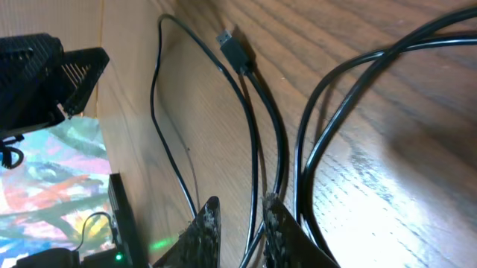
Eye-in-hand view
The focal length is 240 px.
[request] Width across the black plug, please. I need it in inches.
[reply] 0.6
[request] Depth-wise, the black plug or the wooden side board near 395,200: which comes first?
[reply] wooden side board
